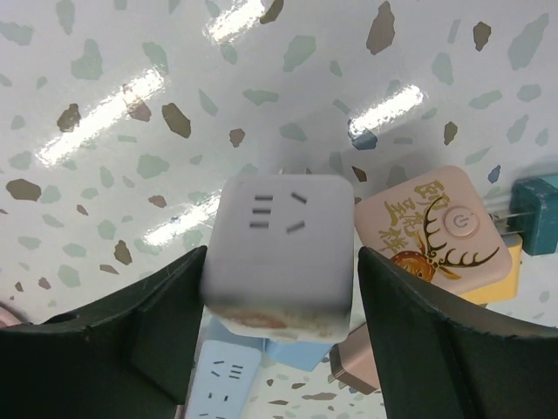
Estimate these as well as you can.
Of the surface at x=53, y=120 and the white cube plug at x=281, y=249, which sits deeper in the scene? surface at x=53, y=120
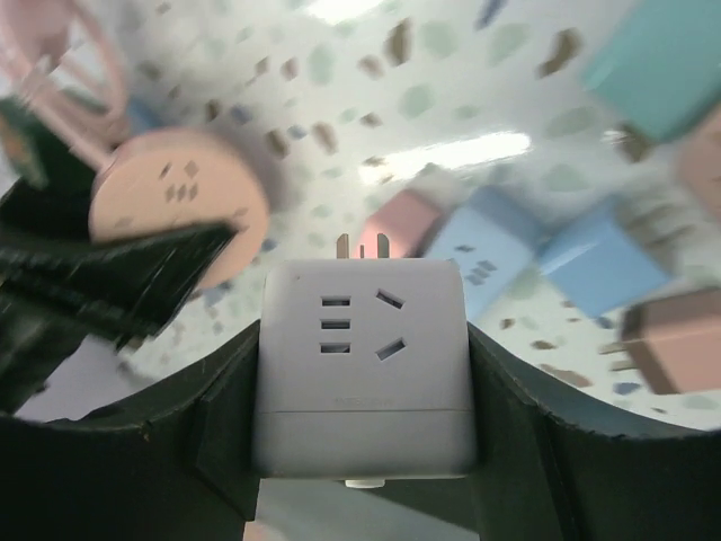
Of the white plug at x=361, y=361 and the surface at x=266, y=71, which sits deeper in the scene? surface at x=266, y=71
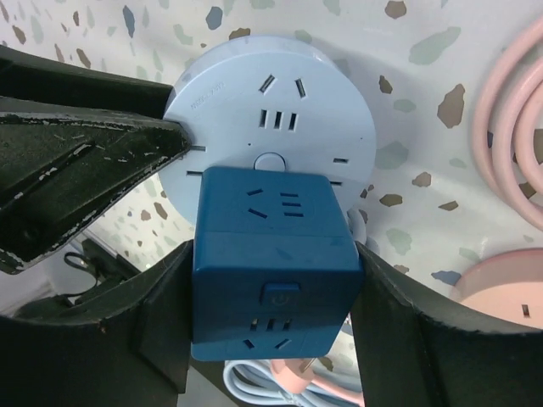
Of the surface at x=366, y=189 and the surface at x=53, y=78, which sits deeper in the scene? surface at x=366, y=189
